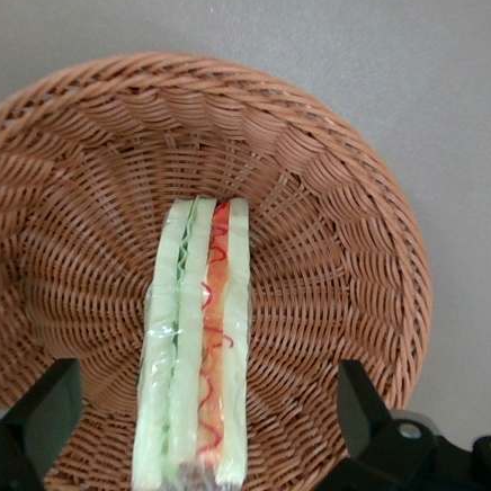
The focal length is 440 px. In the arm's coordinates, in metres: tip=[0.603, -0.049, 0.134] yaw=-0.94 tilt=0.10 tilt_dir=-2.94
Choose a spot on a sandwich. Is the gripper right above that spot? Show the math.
Sandwich: at (198, 345)
Where the gripper would land: (225, 299)
Error right in the image ≈ -0.012 m
Error up in the image ≈ -0.015 m
Image right, in the arm's axes = (cos(yaw), sin(yaw)) = (cos(-0.94), sin(-0.94)) = (0.590, -0.808)
Image up, in the arm's axes = (-sin(yaw), cos(yaw)) = (0.808, 0.590)
Move = error right × image right + error up × image up = -0.012 × (0.590, -0.808) + (-0.015) × (0.808, 0.590) = (-0.019, 0.001) m
New position = tip + move = (0.603, -0.049) + (-0.019, 0.001) = (0.584, -0.048) m
Distance to move = √((-0.019)² + 0.001²) = 0.019 m
Lined up (within 0.02 m)? 0.019 < 0.02, so yes
